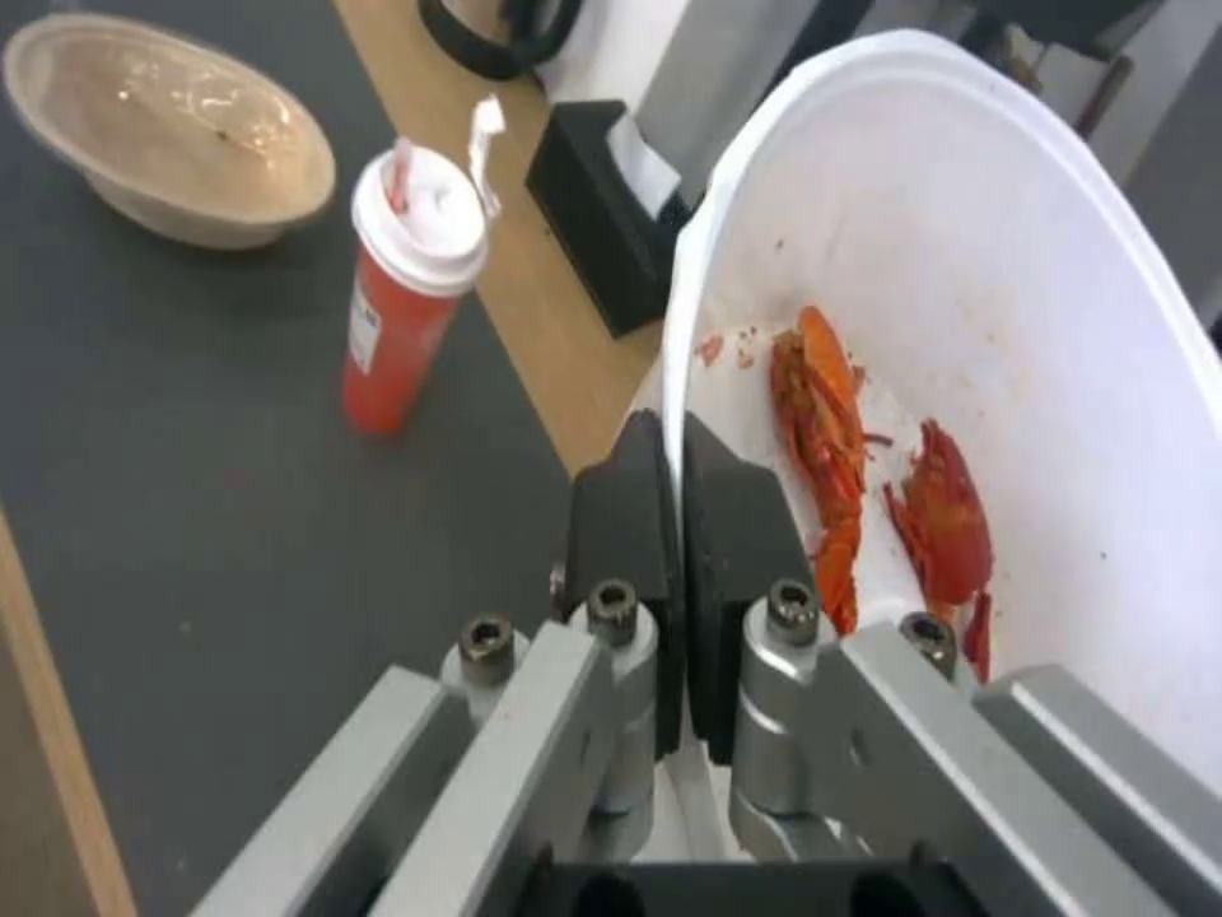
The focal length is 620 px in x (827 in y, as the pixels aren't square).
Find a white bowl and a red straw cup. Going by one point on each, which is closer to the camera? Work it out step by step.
White bowl: pixel (189, 142), depth ≈ 53.5 cm
Red straw cup: pixel (421, 256), depth ≈ 39.9 cm
Comparison: 39.9 < 53.5
Closer to the camera: red straw cup
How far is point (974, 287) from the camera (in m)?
0.215
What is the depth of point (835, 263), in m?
0.208
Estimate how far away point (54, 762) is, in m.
0.363
